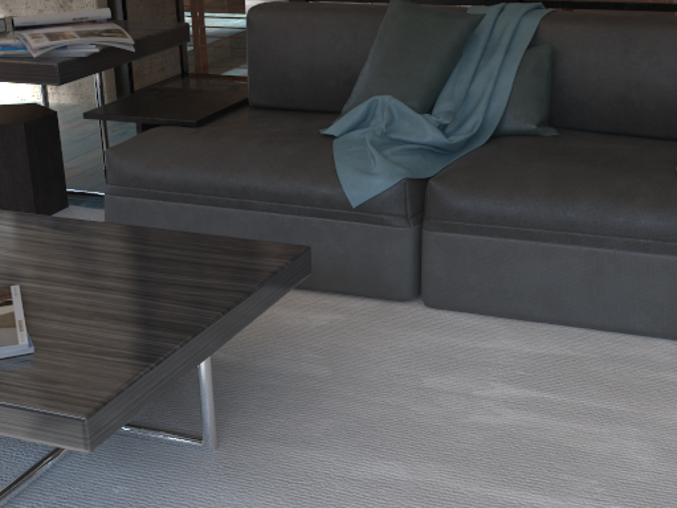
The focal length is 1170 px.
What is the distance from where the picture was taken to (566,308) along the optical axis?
2.97 metres

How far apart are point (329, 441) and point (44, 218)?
997 millimetres

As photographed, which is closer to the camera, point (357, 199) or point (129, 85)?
point (357, 199)

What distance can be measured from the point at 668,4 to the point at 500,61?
1562 millimetres

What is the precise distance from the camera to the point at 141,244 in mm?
2748

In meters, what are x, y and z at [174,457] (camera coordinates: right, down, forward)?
(-0.34, 0.42, 2.41)

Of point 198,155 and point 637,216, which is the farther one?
point 198,155

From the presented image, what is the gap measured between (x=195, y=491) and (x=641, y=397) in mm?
1021

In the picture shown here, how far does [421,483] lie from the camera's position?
2298mm

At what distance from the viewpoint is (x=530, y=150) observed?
3.14 meters

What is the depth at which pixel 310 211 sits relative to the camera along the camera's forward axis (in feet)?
10.5

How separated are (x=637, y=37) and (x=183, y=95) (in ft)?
4.93

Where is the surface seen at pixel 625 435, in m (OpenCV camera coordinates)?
(0.60, 0.38, 2.45)

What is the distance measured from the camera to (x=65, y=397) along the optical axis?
2001 millimetres

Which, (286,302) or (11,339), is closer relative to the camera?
(11,339)

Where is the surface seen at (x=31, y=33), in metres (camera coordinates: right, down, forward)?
(-0.96, -0.69, 3.69)

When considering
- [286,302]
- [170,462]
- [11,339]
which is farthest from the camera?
[286,302]

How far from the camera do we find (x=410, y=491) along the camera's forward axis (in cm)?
227

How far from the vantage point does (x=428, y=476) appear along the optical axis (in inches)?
91.3

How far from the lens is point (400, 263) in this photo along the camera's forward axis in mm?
3140

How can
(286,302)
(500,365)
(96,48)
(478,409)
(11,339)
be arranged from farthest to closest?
(96,48), (286,302), (500,365), (478,409), (11,339)

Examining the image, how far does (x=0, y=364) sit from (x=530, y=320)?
1.42 m

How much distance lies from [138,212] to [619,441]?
5.32ft
